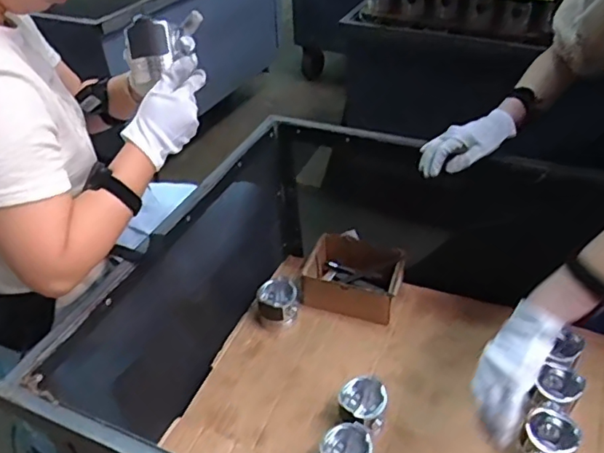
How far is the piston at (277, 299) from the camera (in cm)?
117.1
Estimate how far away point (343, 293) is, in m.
1.148
